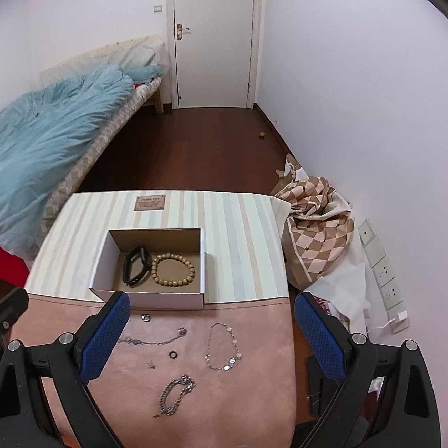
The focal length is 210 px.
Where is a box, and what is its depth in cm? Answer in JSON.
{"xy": [147, 294], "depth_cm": 28.7}
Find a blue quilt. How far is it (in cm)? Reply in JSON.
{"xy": [74, 112], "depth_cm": 67.0}
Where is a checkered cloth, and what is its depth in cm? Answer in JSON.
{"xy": [319, 226], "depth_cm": 75.4}
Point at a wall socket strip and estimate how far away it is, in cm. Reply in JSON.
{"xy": [377, 257], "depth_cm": 59.6}
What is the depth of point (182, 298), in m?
0.299
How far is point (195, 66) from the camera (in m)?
1.704
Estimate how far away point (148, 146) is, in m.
1.536
